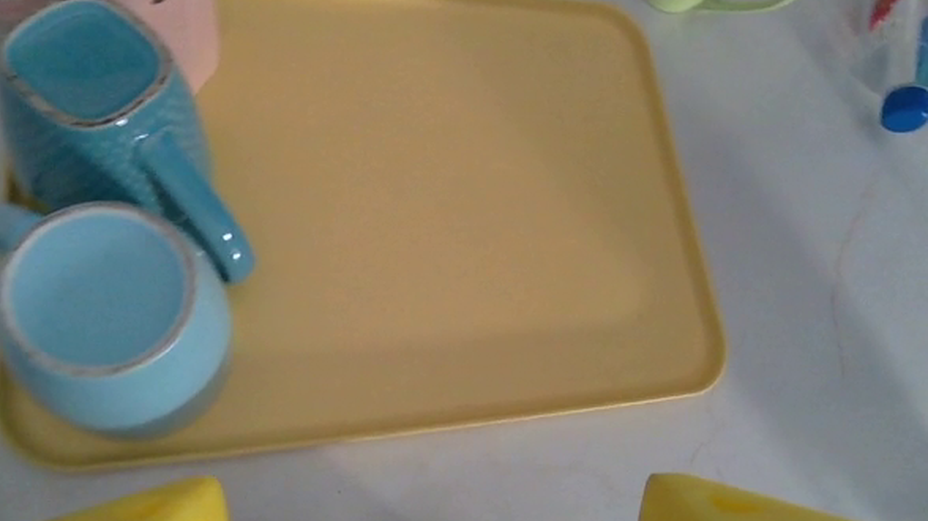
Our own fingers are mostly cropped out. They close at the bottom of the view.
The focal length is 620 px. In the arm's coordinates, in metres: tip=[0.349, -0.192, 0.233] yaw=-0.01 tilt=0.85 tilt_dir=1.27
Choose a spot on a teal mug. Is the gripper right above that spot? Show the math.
Teal mug: pixel (112, 308)
Spot straight below the gripper: (292, 505)
Error right in the picture ≈ -0.069 m
Error up in the picture ≈ 0.057 m
Picture right, in the arm's axes = (cos(yaw), sin(yaw)) = (cos(-0.01), sin(-0.01)) = (1.000, -0.010)
Picture up, in the arm's axes = (-sin(yaw), cos(yaw)) = (0.010, 1.000)
Move = error right * picture right + error up * picture up = -0.069 * (1.000, -0.010) + 0.057 * (0.010, 1.000) = (-0.068, 0.058) m
Goal = tip + move = (0.349, -0.192) + (-0.068, 0.058) = (0.281, -0.134) m
Distance to move = sqrt((-0.068)^2 + 0.058^2) = 0.089 m
Lined up (within 0.02 m)? 0.089 >= 0.02, so no
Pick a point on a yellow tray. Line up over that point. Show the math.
Yellow tray: pixel (449, 166)
Spot straight below the gripper: (292, 505)
Error right in the picture ≈ 0.077 m
Error up in the picture ≈ 0.186 m
Picture right, in the arm's axes = (cos(yaw), sin(yaw)) = (cos(-0.01), sin(-0.01)) = (1.000, -0.010)
Picture up, in the arm's axes = (-sin(yaw), cos(yaw)) = (0.010, 1.000)
Move = error right * picture right + error up * picture up = 0.077 * (1.000, -0.010) + 0.186 * (0.010, 1.000) = (0.079, 0.185) m
Goal = tip + move = (0.349, -0.192) + (0.079, 0.185) = (0.428, -0.007) m
Distance to move = sqrt(0.079^2 + 0.185^2) = 0.201 m
Lined up to begin with (within 0.02 m)? 0.201 >= 0.02, so no
